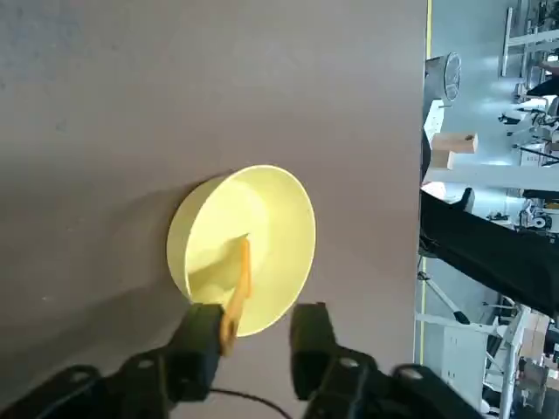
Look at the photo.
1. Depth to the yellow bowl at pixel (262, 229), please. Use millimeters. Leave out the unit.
285
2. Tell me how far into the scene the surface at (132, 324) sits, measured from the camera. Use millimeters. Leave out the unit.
218
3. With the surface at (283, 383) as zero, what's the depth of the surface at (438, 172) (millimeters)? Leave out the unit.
1561
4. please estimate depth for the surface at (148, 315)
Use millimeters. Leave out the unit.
226
